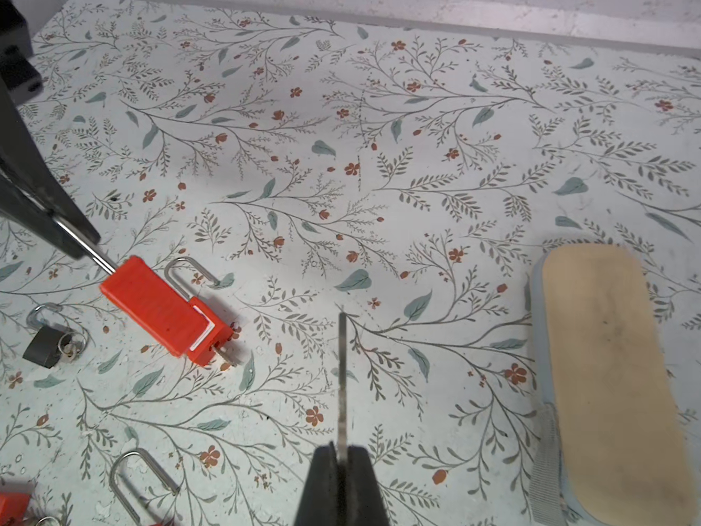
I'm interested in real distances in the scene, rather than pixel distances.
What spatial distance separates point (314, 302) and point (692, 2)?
20.60 inches

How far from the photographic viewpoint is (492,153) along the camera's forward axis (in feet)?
1.229

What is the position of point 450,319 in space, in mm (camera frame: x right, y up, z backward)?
(86, -46, -305)

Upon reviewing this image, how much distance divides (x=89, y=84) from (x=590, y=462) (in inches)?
27.42

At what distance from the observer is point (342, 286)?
329 mm

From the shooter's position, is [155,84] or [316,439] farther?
[155,84]

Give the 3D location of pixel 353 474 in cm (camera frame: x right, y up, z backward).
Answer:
(0.1, -4.5, -8.0)

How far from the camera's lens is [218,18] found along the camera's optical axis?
0.537m

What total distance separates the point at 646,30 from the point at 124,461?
693 mm

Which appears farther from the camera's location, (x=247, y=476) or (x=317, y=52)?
(x=317, y=52)

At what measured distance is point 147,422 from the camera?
296 mm

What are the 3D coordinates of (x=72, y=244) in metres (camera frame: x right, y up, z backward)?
(-0.128, 0.008, -0.160)

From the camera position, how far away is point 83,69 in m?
0.521

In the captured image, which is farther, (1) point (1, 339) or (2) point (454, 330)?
(1) point (1, 339)

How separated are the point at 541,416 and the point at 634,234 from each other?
0.586 feet

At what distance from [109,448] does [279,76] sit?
0.427 meters

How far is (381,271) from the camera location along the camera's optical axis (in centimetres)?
33.1

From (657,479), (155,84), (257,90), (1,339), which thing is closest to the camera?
(657,479)

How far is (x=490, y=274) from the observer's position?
319 mm

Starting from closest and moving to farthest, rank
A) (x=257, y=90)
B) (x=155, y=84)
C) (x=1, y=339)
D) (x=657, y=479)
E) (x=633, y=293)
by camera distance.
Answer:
(x=657, y=479) < (x=633, y=293) < (x=1, y=339) < (x=257, y=90) < (x=155, y=84)

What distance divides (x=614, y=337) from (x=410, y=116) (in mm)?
286

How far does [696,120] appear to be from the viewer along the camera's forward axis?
0.364m

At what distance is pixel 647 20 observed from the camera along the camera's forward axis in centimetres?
42.8
